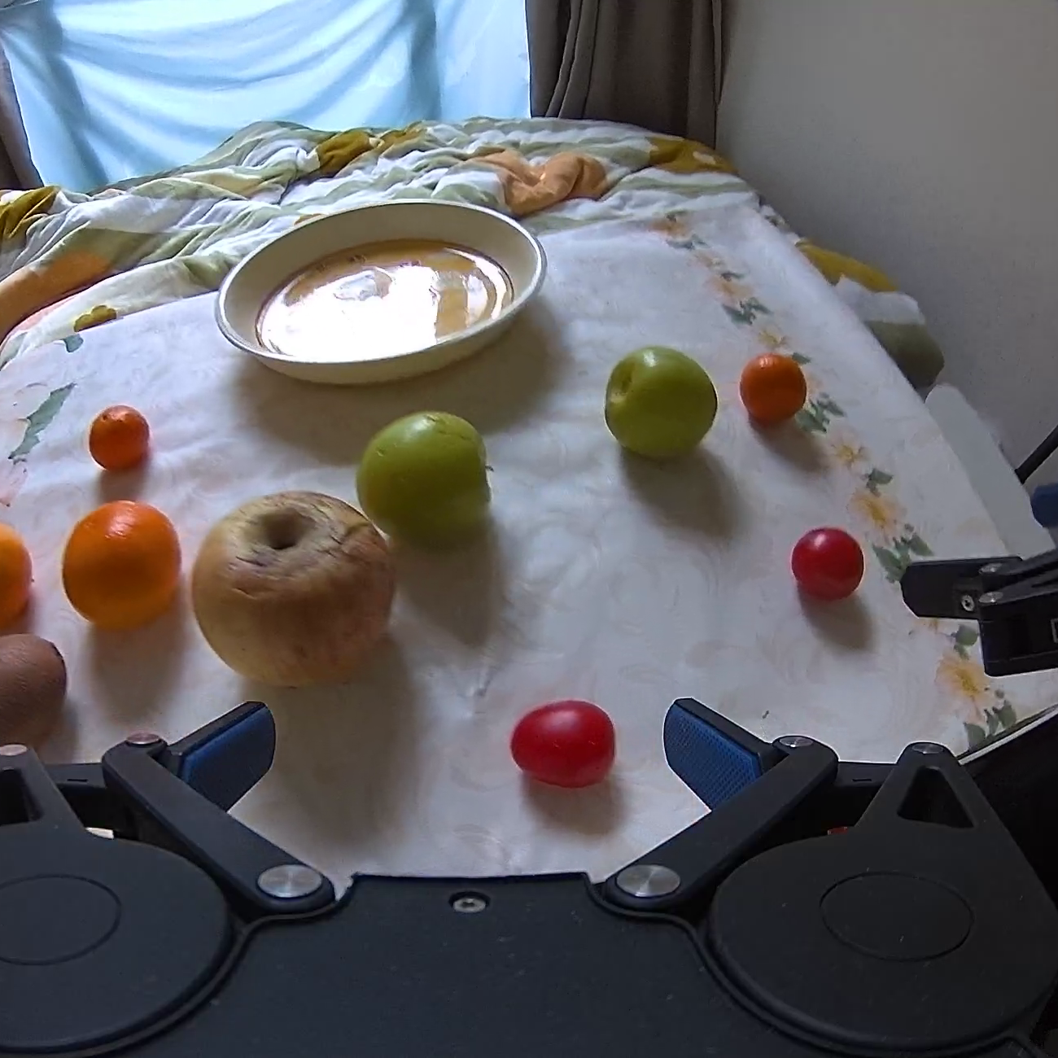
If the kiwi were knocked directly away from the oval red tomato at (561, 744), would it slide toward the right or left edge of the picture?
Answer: Left.
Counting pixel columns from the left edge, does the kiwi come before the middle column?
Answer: Yes.
